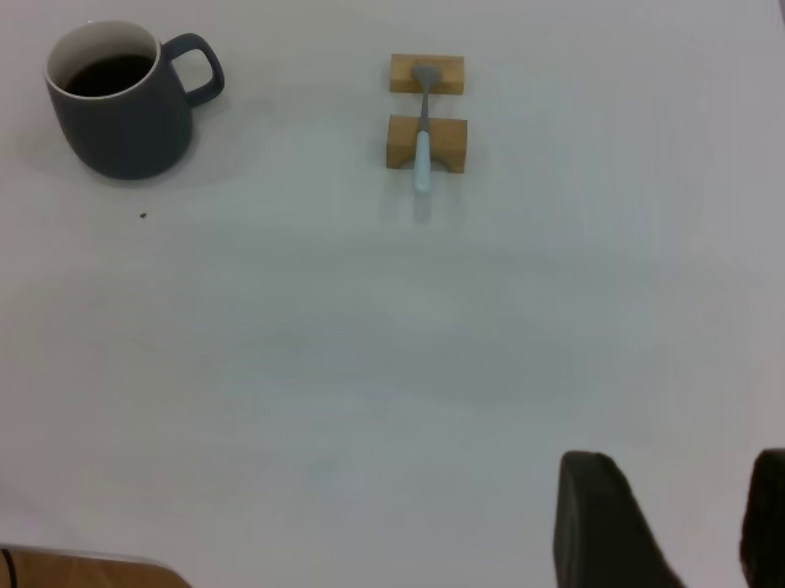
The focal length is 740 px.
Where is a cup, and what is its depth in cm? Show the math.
Pixel: (123, 118)
Edge pixels: (116, 179), (143, 28)
Size in the image = √((143 − 116)² + (179 − 28)²) = 153 px
Actual size ≈ 11.2 cm
Depth = focal length × actual size ÷ size in the image = 740 × 11.2 ÷ 153 = 54.2 cm
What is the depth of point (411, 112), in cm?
61.5
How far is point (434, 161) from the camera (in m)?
0.584
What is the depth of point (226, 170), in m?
0.581
